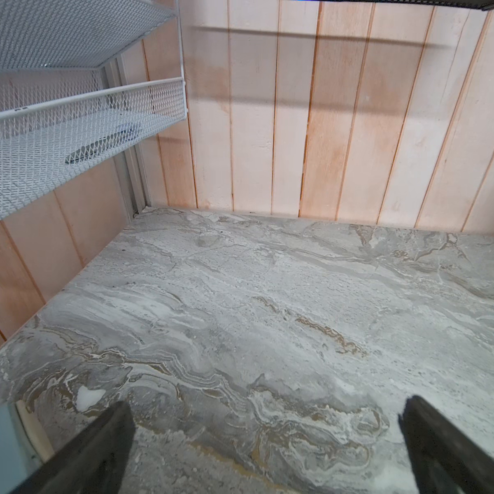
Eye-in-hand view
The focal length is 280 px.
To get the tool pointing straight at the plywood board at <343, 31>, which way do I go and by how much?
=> 0.094 meters to the right and 0.163 meters up
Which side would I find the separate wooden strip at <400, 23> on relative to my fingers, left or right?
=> Right
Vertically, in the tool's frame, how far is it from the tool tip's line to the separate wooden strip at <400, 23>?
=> 0.170 meters up
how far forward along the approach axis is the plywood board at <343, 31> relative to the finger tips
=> Around 0.365 meters
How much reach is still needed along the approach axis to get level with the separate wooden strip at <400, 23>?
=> Around 0.357 meters
